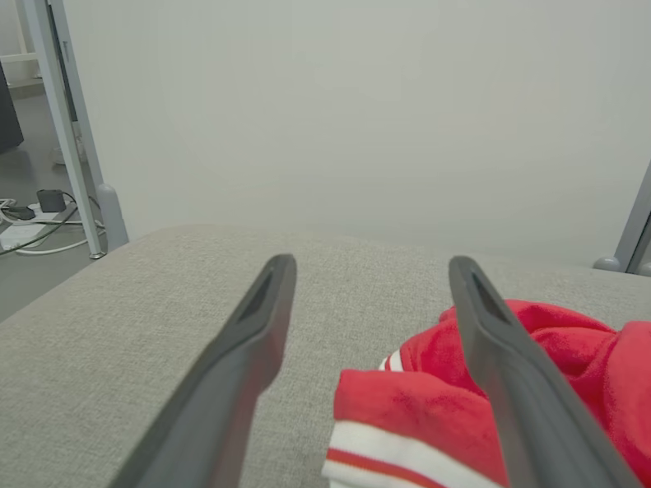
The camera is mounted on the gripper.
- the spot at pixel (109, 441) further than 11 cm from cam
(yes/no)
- yes
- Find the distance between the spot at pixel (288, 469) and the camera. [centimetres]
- 20.0 cm
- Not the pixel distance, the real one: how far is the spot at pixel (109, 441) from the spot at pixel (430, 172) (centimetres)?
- 56.9 cm
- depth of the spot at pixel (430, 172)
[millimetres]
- 662 mm
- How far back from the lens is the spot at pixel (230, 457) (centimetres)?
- 6.6 cm
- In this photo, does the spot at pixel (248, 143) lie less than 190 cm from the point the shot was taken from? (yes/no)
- yes
